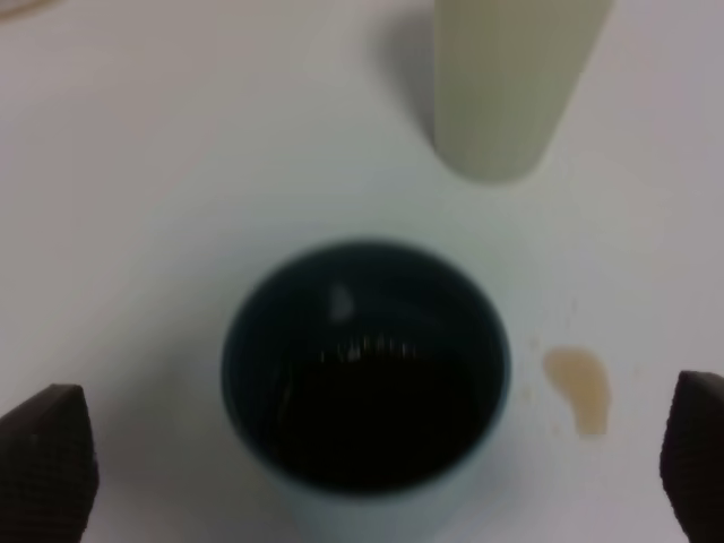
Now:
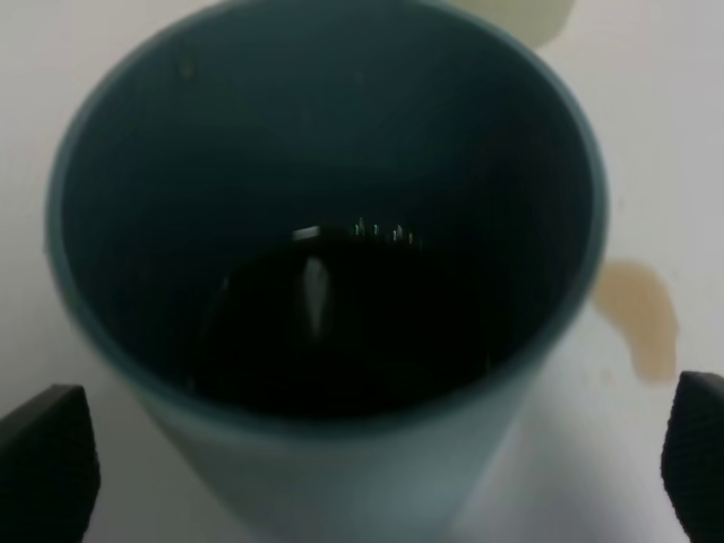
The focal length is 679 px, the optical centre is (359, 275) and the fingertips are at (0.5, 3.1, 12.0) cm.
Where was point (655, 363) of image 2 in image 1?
[592, 424]
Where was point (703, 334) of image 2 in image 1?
[628, 404]
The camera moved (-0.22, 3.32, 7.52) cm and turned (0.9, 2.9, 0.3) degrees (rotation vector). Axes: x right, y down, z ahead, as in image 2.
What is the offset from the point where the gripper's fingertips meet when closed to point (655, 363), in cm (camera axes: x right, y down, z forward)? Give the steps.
In image 1: (592, 424)
Lens distortion: small
With the camera's turn undone = (592, 424) rotated by (-0.9, -2.9, -0.3) degrees = (556, 432)
Shift in x = 556 - 655 = -99 px
Pixels from centre = 556 - 359 = 197 px
Depth = (focal length * move right - pixels from centre * move ahead) / shift = (679 * (-0.22) - 197 * 7.52) / (-99) = (-149.38 - 1481.44) / (-99) = -1630.82 / (-99) = 16.5 cm
Right of the camera = (x - centre x) * depth / focal length = (655 - 359) * 16.5 / 679 = 7.2 cm
Down from the camera = (y - centre y) * depth / focal length = (363 - 275) * 16.5 / 679 = 2.1 cm
Offset = (right, down, depth) - fingertips = (7.2, 2.1, 16.5) - (0.5, 3.1, 12.0) = (6.7, -1.0, 4.5) cm
Between the fingers? no
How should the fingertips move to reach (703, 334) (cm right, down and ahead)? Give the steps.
In image 1: (628, 404)
Lens distortion: small
With the camera's turn undone = (628, 404) rotated by (-0.9, -2.9, -0.3) degrees = (590, 411)
Shift in x = 590 - 703 = -113 px
Pixels from centre = 590 - 359 = 231 px
Depth = (focal length * move right - pixels from centre * move ahead) / shift = (679 * (-0.22) - 231 * 7.52) / (-113) = (-149.38 - 1737.12) / (-113) = -1886.5 / (-113) = 16.7 cm
Right of the camera: about 8.3 cm
Down from the camera: about 1.4 cm
Offset = (right, down, depth) - fingertips = (8.3, 1.4, 16.7) - (0.5, 3.1, 12.0) = (7.8, -1.7, 4.7) cm
Between the fingers? no
